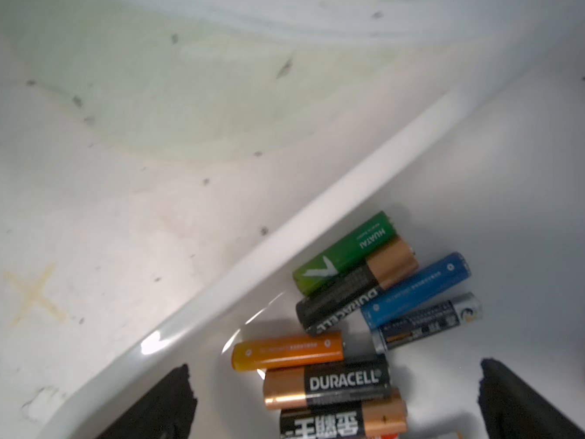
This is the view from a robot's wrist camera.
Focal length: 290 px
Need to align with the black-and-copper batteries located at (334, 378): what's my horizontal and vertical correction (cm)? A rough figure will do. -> right 0 centimetres, down 2 centimetres
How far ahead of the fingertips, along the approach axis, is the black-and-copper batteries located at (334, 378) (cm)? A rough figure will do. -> 1 centimetre
